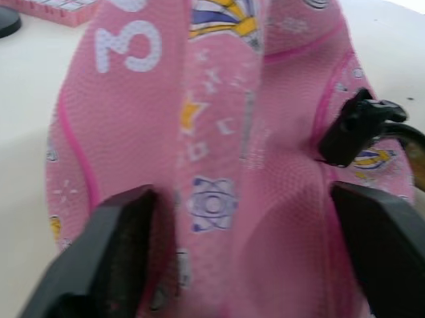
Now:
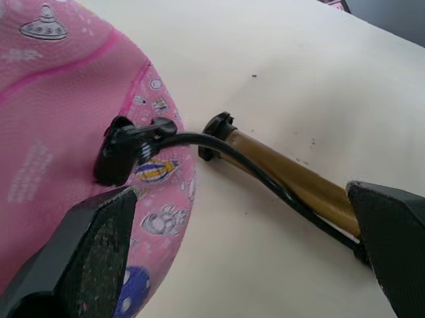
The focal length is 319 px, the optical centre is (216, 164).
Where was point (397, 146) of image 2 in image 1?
out of view
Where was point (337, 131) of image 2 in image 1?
out of view
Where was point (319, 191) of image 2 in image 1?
out of view
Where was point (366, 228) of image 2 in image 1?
on the gripper
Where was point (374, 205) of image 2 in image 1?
on the gripper
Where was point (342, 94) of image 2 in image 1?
out of view
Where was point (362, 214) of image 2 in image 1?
on the gripper
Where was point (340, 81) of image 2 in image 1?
out of view
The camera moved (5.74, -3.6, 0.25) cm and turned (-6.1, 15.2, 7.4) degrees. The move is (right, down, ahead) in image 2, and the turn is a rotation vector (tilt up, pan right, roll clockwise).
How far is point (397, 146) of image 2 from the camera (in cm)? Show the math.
Same point in image 1: out of view, so can't triangulate
Estimated depth ≈ 36.1 cm
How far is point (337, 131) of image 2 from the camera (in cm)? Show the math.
Same point in image 1: out of view, so can't triangulate
Estimated depth ≈ 35.1 cm
